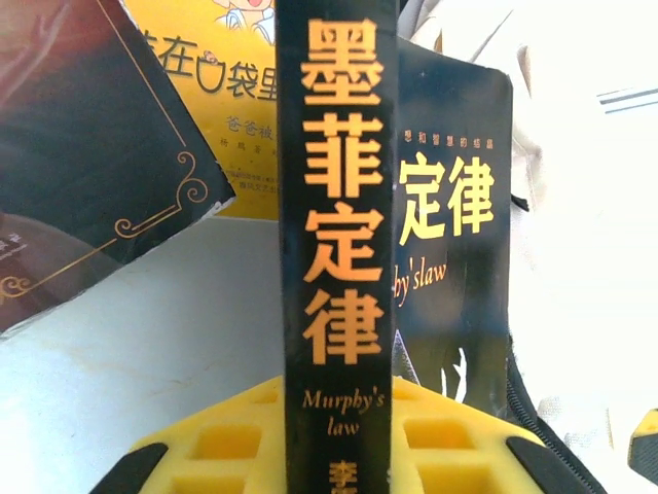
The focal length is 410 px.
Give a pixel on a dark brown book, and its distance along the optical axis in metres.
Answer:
[82, 154], 0.120 metres

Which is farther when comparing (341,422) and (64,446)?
(64,446)

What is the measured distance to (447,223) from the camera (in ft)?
0.463

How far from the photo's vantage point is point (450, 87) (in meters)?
0.138

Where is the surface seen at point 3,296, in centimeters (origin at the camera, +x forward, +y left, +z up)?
(11.1, 9.0, -1.4)

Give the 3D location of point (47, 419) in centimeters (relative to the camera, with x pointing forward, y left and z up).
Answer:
(13.4, 9.4, -5.8)

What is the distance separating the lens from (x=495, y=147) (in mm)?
157

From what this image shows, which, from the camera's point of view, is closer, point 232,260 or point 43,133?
point 43,133

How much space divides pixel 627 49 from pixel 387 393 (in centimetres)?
75.7

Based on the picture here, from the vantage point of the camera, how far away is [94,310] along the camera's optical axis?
144 millimetres

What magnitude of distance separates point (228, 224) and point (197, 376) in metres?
0.066

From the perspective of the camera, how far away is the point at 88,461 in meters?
0.142

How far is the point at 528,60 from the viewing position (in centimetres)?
34.7

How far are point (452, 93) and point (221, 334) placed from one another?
0.444 feet

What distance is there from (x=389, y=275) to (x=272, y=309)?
152mm

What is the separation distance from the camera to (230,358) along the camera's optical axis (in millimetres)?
182

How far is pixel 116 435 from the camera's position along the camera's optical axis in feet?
0.487

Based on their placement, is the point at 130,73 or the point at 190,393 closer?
the point at 130,73
